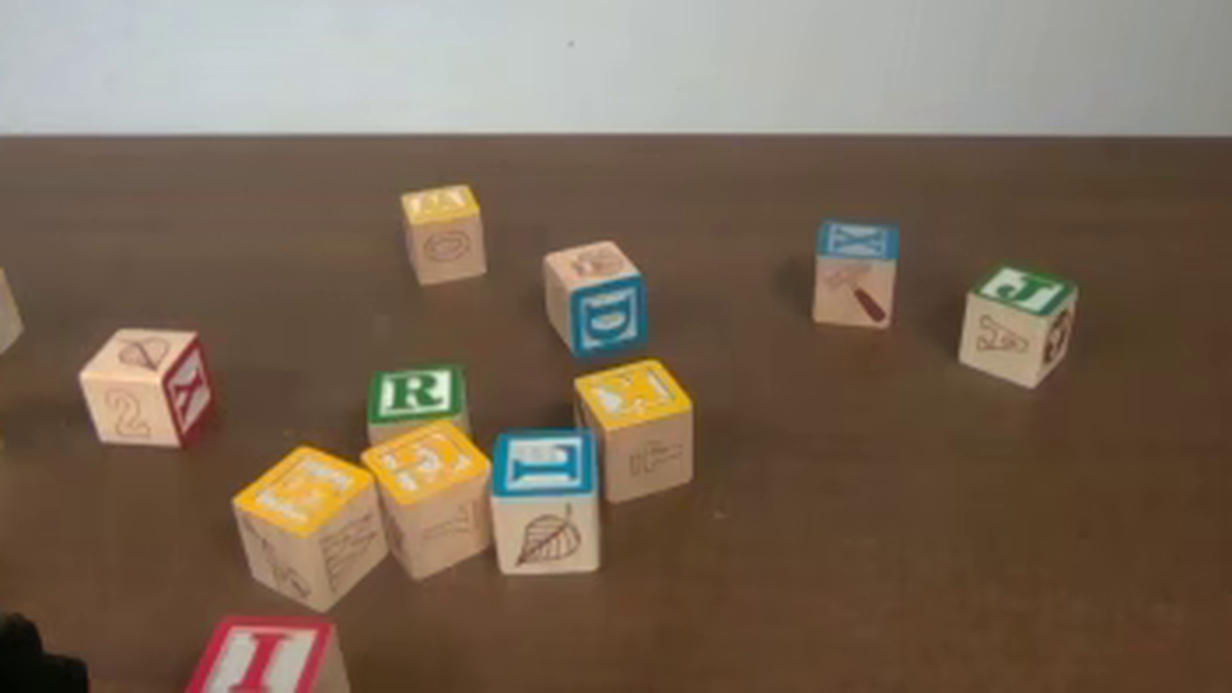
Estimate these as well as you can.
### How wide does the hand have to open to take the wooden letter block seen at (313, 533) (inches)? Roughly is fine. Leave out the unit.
2

